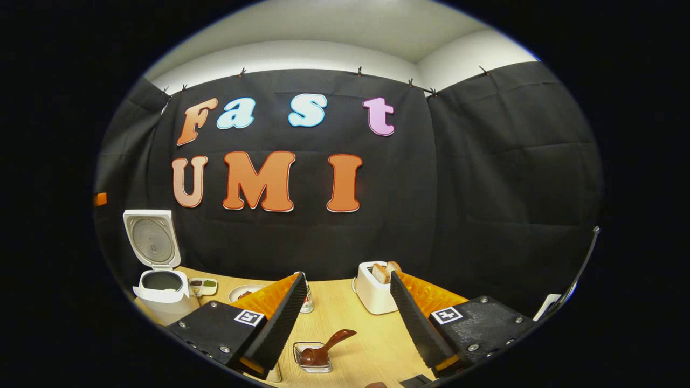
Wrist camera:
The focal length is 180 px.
Q1. Between the point at <417, 164> and the point at <274, 157>, what's the distance, in cm? Roughly is fine.
A1. 74

Q2. What's the camera's distance to the point at <332, 319>, in cm? Roughly is fine.
A2. 43

Q3. Compute the norm of the vector from the point at <363, 209> to the point at <332, 319>. Measure in cm. Roughly is fine.
A3. 57

Q4. Give me the range from the camera to the point at <274, 157>. Measure in cm. Roughly is fine.
A4. 73

Q5. I need to know if the point at <395, 116> is closer than 200 centimeters to the camera.
A5. Yes.

Q6. From this vantage point, how far off is the point at <329, 290>, in cm? Roughly is fine.
A6. 63

Q7. Does the point at <239, 127> fall at a range of less than 100 centimeters from the camera?
A7. Yes.

Q8. How far away does the point at <363, 209> sit from the point where this was shot, in cm? Roughly is fine.
A8. 83

